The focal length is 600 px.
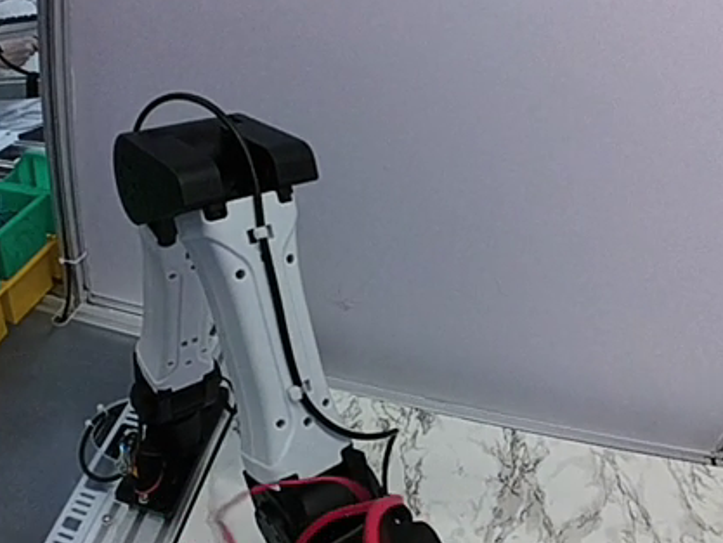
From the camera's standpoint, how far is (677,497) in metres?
0.674

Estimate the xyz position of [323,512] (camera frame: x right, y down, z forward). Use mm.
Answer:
(-25, 152, 357)

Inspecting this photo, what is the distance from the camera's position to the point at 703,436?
79.0 cm

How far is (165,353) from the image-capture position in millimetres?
497

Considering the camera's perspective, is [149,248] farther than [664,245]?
No

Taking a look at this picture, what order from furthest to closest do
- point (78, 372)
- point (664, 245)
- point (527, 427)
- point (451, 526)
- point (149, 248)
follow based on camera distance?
point (527, 427)
point (78, 372)
point (664, 245)
point (451, 526)
point (149, 248)

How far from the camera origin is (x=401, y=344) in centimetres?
78.7

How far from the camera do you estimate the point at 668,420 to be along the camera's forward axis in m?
0.785

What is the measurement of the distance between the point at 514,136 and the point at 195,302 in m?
0.375

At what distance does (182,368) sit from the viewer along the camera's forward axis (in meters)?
0.513

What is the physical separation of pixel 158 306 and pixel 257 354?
17.3 cm

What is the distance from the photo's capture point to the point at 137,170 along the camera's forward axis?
355mm

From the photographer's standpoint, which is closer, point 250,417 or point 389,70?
point 250,417

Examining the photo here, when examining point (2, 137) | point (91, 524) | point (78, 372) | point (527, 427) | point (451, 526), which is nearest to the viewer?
point (91, 524)

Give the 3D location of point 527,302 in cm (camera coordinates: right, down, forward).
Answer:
(20.6, 3.7, 72.3)

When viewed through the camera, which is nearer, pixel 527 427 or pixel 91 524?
pixel 91 524

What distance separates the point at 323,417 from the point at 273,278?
0.093 metres

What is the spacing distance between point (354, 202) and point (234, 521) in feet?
1.243

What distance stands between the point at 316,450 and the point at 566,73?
451 mm

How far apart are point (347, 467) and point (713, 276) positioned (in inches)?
21.47

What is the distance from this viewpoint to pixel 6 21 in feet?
2.291

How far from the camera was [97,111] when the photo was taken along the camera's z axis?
678 millimetres

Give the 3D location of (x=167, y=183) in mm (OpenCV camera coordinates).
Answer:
(-108, -50, 320)
